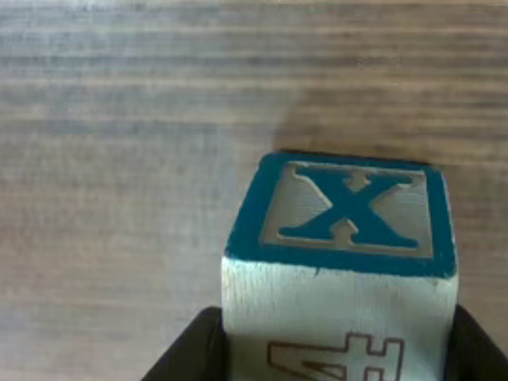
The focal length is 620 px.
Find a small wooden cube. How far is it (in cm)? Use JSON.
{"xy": [338, 256], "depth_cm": 7.7}
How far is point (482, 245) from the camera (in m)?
0.106
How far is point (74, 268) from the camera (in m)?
0.119
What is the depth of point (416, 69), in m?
0.095
